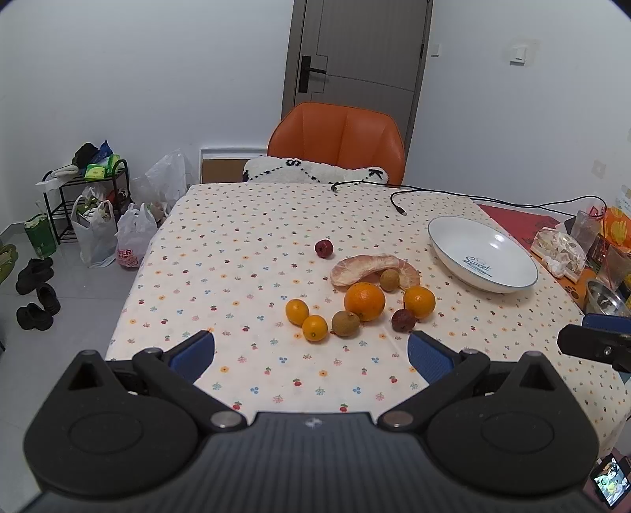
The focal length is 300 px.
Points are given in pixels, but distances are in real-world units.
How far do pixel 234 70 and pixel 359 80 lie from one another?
0.746 m

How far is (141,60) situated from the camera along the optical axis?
3.872 feet

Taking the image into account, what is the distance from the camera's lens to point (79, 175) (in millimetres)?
1310

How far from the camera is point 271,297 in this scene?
326 mm

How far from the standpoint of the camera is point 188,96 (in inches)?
54.87

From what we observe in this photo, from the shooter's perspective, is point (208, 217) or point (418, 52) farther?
point (418, 52)

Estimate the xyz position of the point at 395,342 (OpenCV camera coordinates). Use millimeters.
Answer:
(85, 81, 289)

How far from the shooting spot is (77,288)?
1.233 metres

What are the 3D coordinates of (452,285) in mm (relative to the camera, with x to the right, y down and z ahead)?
(197, 30, 381)

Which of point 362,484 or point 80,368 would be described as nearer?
point 362,484

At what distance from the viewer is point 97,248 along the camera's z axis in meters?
1.329

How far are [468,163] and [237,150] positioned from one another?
131.2 cm

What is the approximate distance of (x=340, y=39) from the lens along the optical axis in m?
1.347

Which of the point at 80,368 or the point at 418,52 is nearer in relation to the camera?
the point at 80,368

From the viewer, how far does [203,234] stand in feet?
1.366

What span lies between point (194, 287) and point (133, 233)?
1242mm

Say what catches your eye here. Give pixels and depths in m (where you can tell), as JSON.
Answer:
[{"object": "orange chair", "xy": [337, 141], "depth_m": 0.979}, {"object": "flowered tablecloth", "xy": [245, 276], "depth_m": 0.348}, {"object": "peeled pomelo segment", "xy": [370, 268], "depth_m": 0.351}, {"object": "steel bowl", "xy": [603, 302]}]

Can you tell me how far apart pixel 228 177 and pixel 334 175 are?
93.6 centimetres
